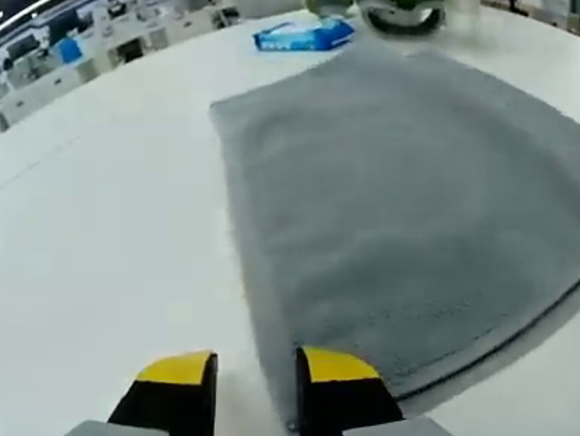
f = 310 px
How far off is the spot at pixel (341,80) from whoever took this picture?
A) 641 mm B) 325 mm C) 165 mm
B
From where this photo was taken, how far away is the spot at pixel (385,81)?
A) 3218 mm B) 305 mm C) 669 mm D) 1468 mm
B
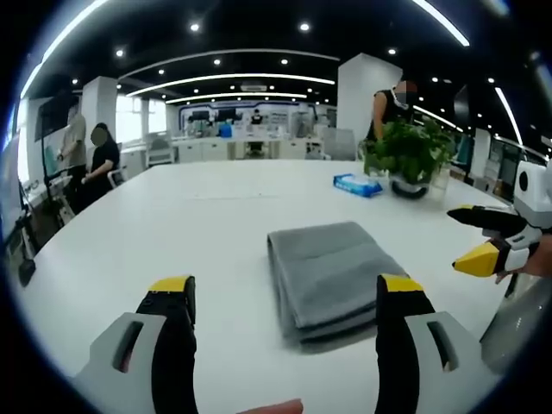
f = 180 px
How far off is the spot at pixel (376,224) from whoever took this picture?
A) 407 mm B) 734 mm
A
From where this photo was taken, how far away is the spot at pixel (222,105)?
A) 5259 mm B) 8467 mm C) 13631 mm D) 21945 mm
A
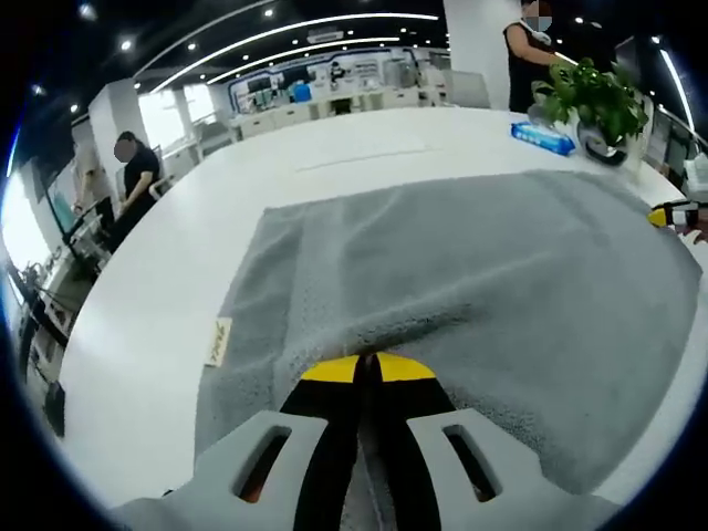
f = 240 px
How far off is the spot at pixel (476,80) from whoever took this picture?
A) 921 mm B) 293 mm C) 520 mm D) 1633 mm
D
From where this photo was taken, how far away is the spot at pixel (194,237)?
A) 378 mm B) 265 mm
B
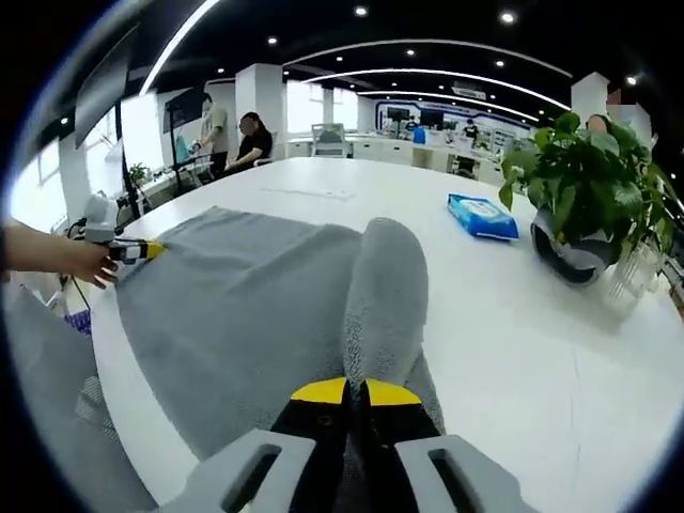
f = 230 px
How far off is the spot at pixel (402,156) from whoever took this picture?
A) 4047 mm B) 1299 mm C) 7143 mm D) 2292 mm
D
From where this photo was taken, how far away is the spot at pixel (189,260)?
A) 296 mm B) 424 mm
A
